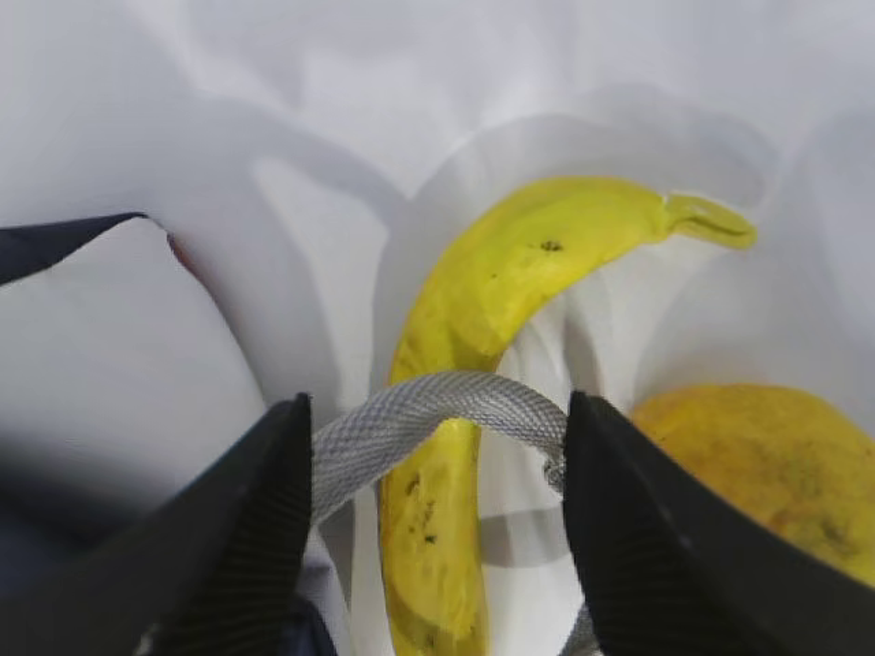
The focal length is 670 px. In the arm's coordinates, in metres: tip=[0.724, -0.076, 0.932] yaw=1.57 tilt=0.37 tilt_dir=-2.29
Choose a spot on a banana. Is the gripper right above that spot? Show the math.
Banana: at (472, 315)
Spot straight below the gripper: (493, 355)
Gap right in the image ≈ -0.006 m
Gap up in the image ≈ 0.011 m
Image right, in the arm's axes = (cos(yaw), sin(yaw)) = (cos(1.57), sin(1.57)) = (0.001, 1.000)
Image up, in the arm's axes = (-sin(yaw), cos(yaw)) = (-1.000, 0.001)
Move = gap right × image right + gap up × image up = -0.006 × (0.001, 1.000) + 0.011 × (-1.000, 0.001) = (-0.011, -0.006) m
New position = tip + move = (0.724, -0.076) + (-0.011, -0.006) = (0.713, -0.082) m
Distance to move = √((-0.011)² + (-0.006)²) = 0.013 m
Lined up (within 0.02 m)? 0.013 < 0.02, so yes
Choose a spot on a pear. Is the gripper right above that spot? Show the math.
Pear: at (766, 466)
Spot straight below the gripper: (493, 355)
Gap right in the image ≈ 0.068 m
Gap up in the image ≈ -0.022 m
Image right, in the arm's axes = (cos(yaw), sin(yaw)) = (cos(1.57), sin(1.57)) = (0.001, 1.000)
Image up, in the arm's axes = (-sin(yaw), cos(yaw)) = (-1.000, 0.001)
Move = gap right × image right + gap up × image up = 0.068 × (0.001, 1.000) + (-0.022) × (-1.000, 0.001) = (0.022, 0.068) m
New position = tip + move = (0.724, -0.076) + (0.022, 0.068) = (0.746, -0.008) m
Distance to move = √(0.022² + 0.068²) = 0.071 m
Lined up (within 0.02 m)? 0.071 ≥ 0.02, so no
